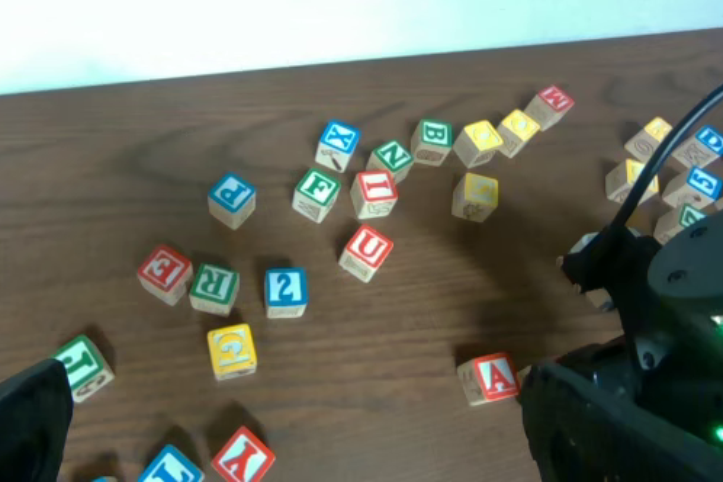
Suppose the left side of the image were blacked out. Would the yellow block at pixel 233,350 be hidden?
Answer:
yes
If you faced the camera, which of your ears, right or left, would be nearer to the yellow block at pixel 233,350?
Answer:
right
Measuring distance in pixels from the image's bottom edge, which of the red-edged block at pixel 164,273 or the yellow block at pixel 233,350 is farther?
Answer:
the red-edged block
